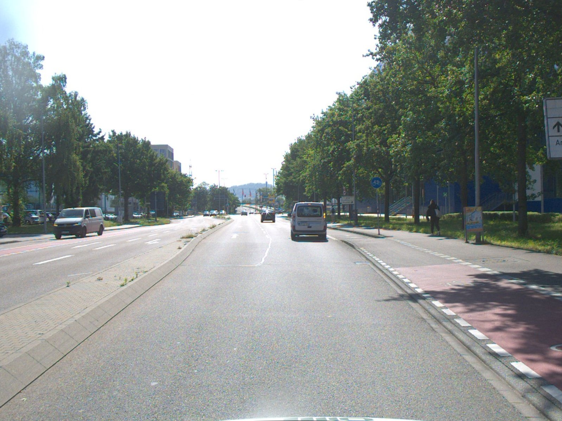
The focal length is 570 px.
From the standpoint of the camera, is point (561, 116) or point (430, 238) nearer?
point (561, 116)

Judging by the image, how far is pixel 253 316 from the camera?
311 inches

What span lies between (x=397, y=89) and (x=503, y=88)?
24.9 ft

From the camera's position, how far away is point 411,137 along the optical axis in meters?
34.6

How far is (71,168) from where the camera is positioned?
169 ft

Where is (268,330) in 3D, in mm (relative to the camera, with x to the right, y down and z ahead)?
(-159, 1428, 7109)

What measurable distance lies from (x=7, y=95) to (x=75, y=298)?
44987 mm

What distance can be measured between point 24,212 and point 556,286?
49.9 metres

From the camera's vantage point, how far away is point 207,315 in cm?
815

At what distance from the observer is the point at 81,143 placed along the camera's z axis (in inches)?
2304

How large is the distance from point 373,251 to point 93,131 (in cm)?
5406

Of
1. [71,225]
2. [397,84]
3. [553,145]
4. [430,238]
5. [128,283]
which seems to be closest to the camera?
[128,283]

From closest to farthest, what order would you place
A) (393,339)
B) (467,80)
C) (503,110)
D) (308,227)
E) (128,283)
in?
1. (393,339)
2. (128,283)
3. (467,80)
4. (308,227)
5. (503,110)

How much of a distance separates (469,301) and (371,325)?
2367mm

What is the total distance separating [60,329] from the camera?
632 centimetres

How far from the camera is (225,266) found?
1477cm

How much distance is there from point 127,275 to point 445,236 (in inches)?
629

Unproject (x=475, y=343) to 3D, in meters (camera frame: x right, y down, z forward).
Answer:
(2.19, 1.43, 6.34)

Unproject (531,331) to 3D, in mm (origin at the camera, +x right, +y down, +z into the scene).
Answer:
(2988, 1375, 6694)

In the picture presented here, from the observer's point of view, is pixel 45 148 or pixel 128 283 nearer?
pixel 128 283

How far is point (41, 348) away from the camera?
18.3 feet

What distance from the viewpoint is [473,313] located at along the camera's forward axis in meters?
8.00

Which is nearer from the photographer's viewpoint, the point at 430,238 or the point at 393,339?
the point at 393,339
